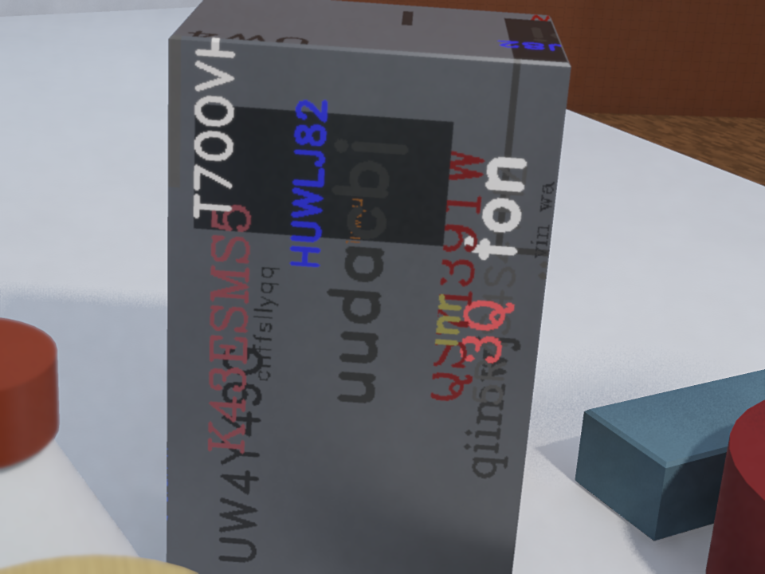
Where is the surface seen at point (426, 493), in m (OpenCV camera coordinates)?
(0.012, 0.057, 0.375)

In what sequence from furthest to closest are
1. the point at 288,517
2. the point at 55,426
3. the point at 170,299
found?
1. the point at 288,517
2. the point at 170,299
3. the point at 55,426

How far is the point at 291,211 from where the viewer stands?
346mm

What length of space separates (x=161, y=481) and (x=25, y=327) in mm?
239

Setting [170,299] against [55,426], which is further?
[170,299]

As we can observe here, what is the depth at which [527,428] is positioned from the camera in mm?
366

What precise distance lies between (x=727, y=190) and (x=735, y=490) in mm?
441

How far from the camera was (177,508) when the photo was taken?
0.380 meters

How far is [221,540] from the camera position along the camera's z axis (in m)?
0.383

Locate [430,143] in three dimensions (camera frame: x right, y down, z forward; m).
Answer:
(0.012, -0.036, 0.338)

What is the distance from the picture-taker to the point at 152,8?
1194 mm

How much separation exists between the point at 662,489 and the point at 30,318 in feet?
0.913

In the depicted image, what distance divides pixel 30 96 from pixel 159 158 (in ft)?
0.522

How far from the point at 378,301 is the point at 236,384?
0.149 feet

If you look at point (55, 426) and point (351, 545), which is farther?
point (351, 545)

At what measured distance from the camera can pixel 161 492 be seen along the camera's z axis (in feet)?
1.466

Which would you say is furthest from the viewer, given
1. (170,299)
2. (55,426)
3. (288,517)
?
(288,517)

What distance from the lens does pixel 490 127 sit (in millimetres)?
336

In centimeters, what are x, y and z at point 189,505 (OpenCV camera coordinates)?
(-5.4, 6.1, 37.9)

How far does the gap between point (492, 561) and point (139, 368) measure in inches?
7.87

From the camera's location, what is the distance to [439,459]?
37.1 centimetres

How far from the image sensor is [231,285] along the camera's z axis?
1.161ft
